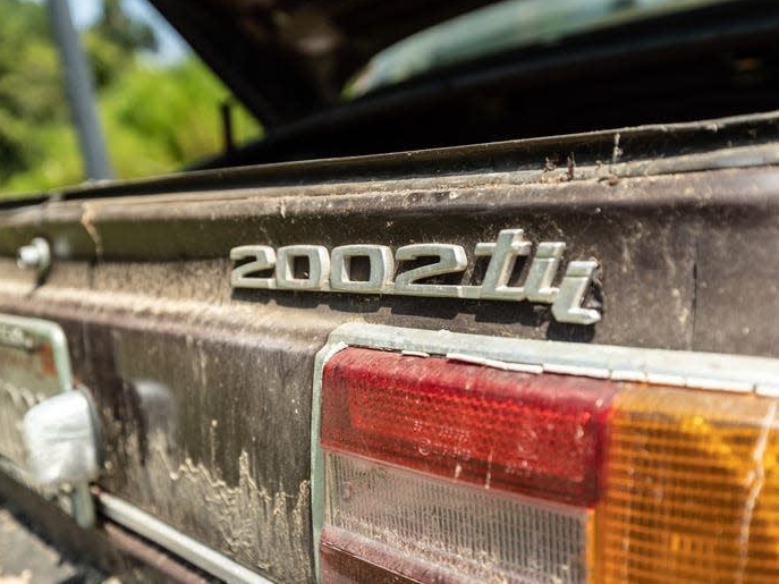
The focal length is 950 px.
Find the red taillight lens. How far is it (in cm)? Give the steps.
Position in the image: (468, 421)
Endpoints: (323, 394), (602, 448)
Apparent size = √((602 - 323)² + (448 - 394)²) = 284 px
Actual size ≈ 9.9 cm
Distance = focal length × actual size / apparent size = 950 × 9.9 / 284 = 33.1 cm
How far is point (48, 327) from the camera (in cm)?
50.5
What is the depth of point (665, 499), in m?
0.299
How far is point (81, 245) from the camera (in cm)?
50.7
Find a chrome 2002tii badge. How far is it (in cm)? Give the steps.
Position in the image: (414, 280)
Endpoints: (234, 260), (591, 280)
Apparent size = √((591 - 234)² + (280 - 260)²) = 358 px
Actual size ≈ 13.6 cm
Distance = focal length × actual size / apparent size = 950 × 13.6 / 358 = 36.1 cm
